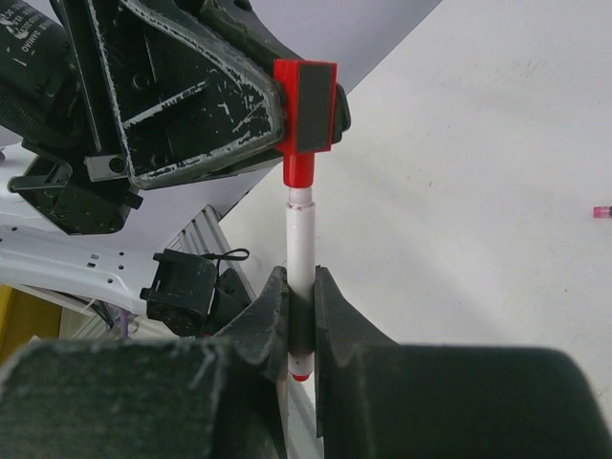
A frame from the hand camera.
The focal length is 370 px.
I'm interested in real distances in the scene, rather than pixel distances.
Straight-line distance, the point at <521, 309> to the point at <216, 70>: 13.0 inches.
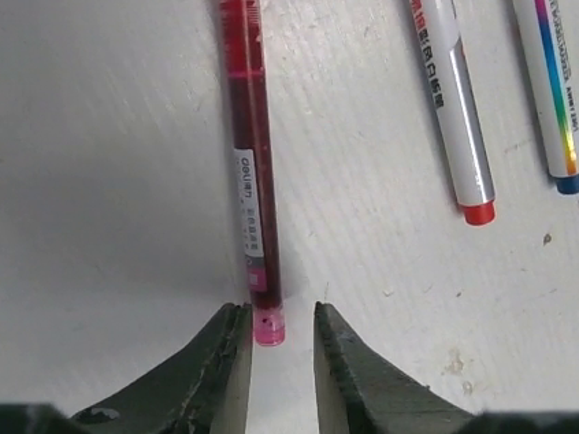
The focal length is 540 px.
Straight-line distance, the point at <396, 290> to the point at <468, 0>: 3.4 inches.
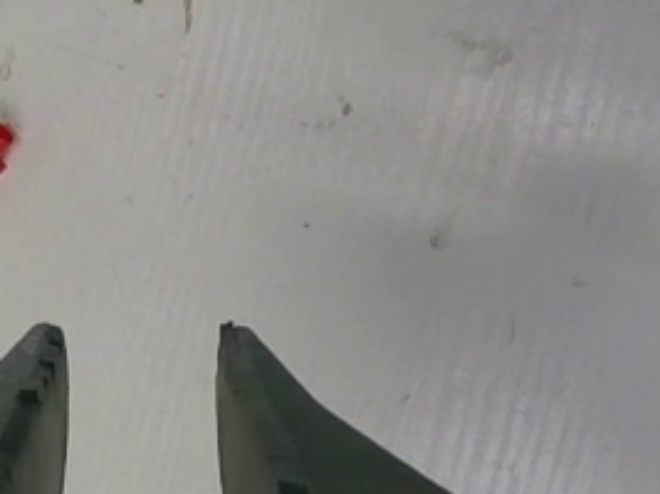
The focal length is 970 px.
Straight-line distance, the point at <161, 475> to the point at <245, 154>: 4.1 inches.
